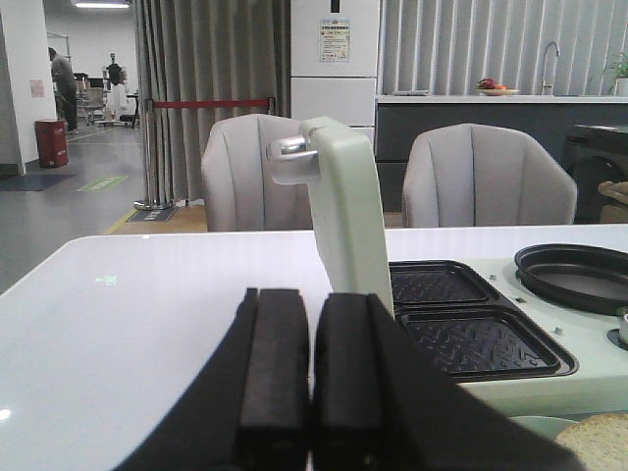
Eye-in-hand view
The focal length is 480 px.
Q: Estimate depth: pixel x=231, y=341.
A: 9.2 cm.
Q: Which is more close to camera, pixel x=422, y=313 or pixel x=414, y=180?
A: Pixel x=422, y=313.
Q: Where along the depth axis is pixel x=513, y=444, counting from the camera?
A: 6.5 cm.
